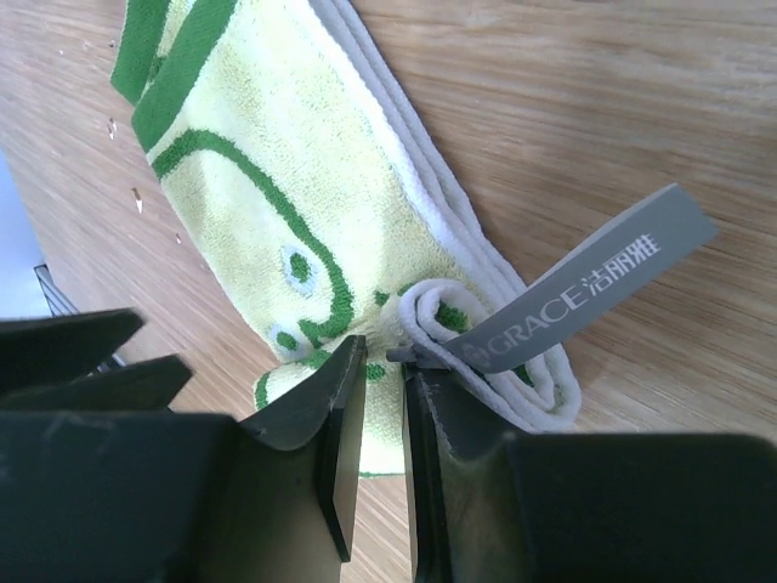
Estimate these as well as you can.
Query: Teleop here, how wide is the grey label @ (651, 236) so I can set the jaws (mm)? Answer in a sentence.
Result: The real-world width of the grey label @ (651, 236) is close to 14 millimeters.
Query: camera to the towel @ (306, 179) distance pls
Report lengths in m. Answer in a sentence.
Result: The towel @ (306, 179) has a depth from the camera of 0.15 meters.
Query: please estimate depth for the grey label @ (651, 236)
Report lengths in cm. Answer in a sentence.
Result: The estimated depth of the grey label @ (651, 236) from the camera is 9 centimeters.
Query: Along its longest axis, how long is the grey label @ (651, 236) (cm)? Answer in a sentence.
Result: The estimated length of the grey label @ (651, 236) is 6 centimeters.
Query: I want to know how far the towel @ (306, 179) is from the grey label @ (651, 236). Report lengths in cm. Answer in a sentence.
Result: The distance separating the towel @ (306, 179) and the grey label @ (651, 236) is roughly 10 centimeters.
